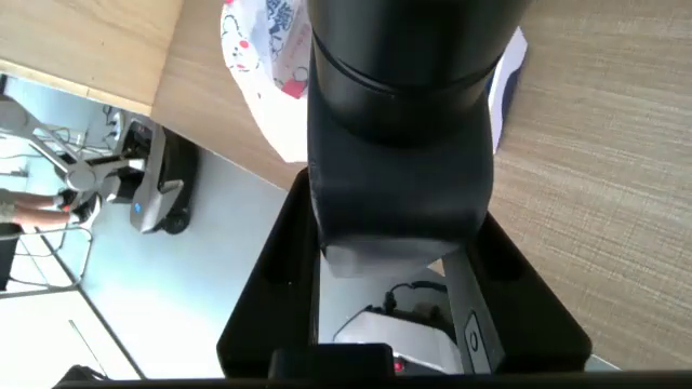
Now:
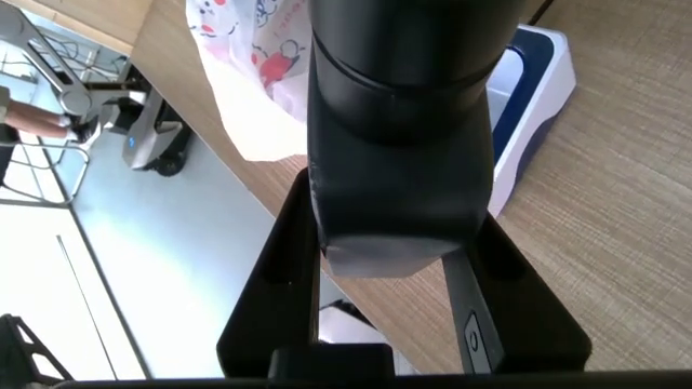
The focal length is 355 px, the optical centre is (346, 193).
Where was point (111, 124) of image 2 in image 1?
[114, 196]
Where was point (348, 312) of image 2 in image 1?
[379, 315]
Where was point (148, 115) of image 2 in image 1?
[150, 179]
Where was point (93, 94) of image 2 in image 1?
[96, 169]
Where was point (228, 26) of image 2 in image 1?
[254, 63]
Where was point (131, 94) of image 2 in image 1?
[130, 163]
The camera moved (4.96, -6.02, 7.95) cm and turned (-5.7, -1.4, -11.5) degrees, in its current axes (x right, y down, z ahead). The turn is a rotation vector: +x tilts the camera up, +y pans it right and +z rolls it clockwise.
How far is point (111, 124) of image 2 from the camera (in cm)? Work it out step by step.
Match in image 1: (114, 196)
Lens distortion: small
Without the rotation = (114, 196) rotated by (5.7, 1.4, 11.5) degrees = (131, 116)
Parallax in x = 131 - 111 = 20 px
Pixels from centre = 131 - 346 = -215 px
Depth = (focal length * move right - pixels from centre * move ahead) / parallax = (355 * 4.96 - (-215) * 7.95) / 20 = (1760.8 - (-1709.25)) / 20 = 3470.05 / 20 = 173.5 cm
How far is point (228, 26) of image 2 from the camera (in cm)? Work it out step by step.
Match in image 1: (254, 63)
Lens distortion: small
Without the rotation = (254, 63) rotated by (5.7, 1.4, 11.5) degrees = (292, 6)
Parallax in x = 292 - 228 = 64 px
Pixels from centre = 292 - 346 = -54 px
Depth = (focal length * move right - pixels from centre * move ahead) / parallax = (355 * 4.96 - (-54) * 7.95) / 64 = (1760.8 - (-429.3)) / 64 = 2190.1 / 64 = 34.2 cm
